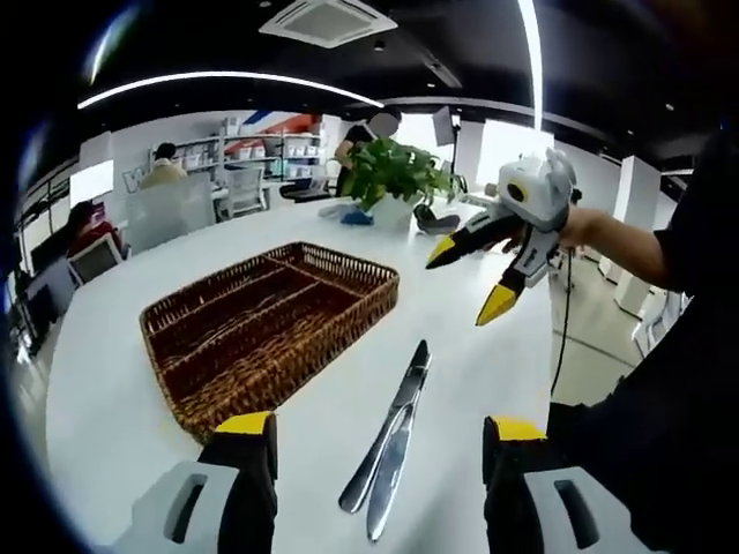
If you measured from the camera, how much farther would the surface at (288, 126) be than the wicker tray at (268, 326)?
A: 7.1 m B: 3.7 m C: 26.9 m D: 13.8 m
Answer: B: 3.7 m
If you measured from the camera, how much farther would the surface at (315, 99) be than the surface at (202, 147)?
A: 1.9 m B: 0.9 m
Answer: B: 0.9 m
If you measured from the camera, how much farther would the surface at (275, 290) be than the surface at (356, 454)?
A: 0.1 m B: 0.2 m
Answer: B: 0.2 m
What is the depth value of the surface at (277, 112)?
A: 1.4 m B: 3.6 m C: 0.8 m D: 2.2 m
Answer: B: 3.6 m
